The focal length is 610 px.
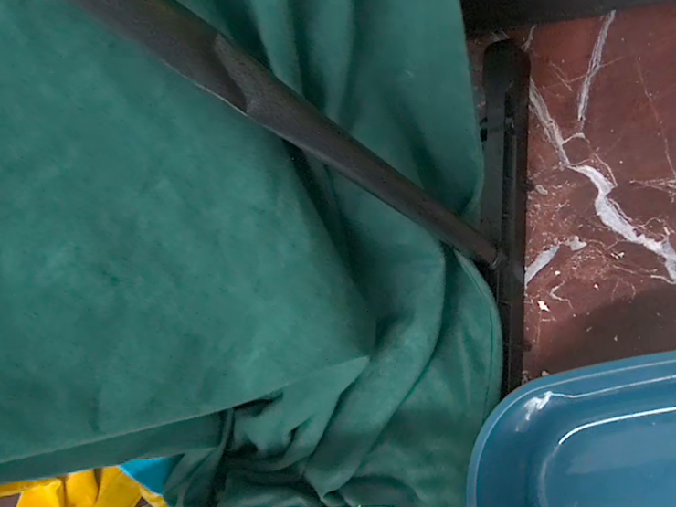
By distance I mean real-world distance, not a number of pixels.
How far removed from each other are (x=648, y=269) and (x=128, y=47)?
0.925 ft

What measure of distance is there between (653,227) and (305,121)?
0.726ft

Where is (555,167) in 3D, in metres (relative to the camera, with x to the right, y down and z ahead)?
(0.148, -0.055, 0.398)

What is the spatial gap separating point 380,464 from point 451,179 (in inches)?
6.69

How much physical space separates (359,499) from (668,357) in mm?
213

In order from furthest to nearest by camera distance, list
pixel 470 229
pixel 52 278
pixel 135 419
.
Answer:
pixel 470 229 → pixel 135 419 → pixel 52 278

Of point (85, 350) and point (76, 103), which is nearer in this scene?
point (76, 103)

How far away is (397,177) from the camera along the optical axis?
0.305 meters

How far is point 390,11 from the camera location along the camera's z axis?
288mm

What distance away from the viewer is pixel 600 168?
37.6 cm

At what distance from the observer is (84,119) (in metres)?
0.236

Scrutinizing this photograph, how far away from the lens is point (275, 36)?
25.1 cm

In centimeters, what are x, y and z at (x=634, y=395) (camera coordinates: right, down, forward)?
(15.6, 7.1, 30.1)

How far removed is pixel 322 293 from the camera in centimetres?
30.9

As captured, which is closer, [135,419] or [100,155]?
[100,155]

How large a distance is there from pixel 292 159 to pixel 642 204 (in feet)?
0.704

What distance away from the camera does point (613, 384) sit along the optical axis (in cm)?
28.8

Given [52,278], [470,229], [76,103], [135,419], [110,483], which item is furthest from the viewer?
[110,483]

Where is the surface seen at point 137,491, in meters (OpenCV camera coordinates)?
(-0.146, 0.174, 0.561)

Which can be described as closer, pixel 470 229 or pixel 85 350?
pixel 85 350

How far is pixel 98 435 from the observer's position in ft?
0.946

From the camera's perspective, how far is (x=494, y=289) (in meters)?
0.380

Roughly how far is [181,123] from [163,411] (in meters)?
0.118
